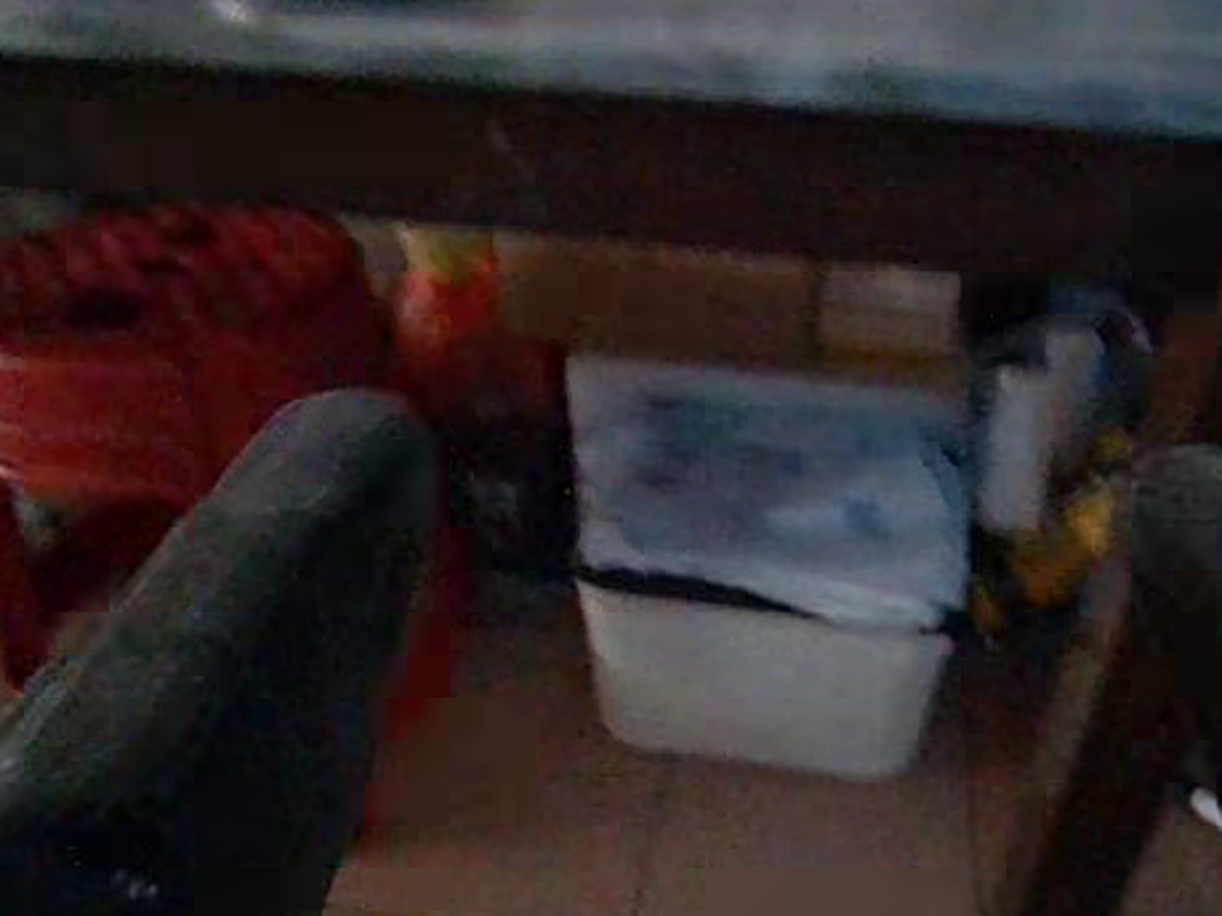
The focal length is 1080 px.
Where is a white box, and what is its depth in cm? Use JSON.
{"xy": [720, 680], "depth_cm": 91.7}
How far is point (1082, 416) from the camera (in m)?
0.930
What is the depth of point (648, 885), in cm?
89.2
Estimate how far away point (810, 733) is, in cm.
93.9
